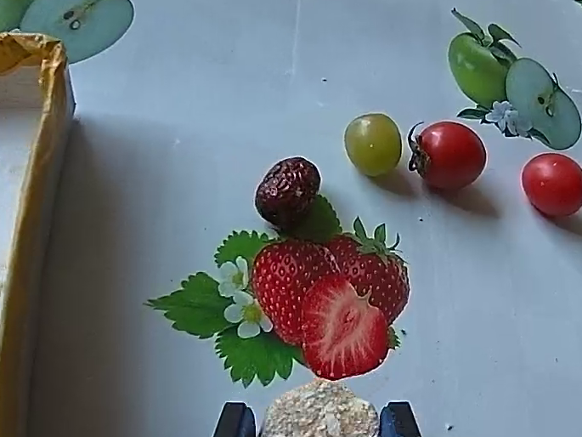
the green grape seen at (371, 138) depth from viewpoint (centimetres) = 20.6
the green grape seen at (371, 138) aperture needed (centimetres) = 2.3
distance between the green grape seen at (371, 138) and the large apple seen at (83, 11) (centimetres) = 15.4
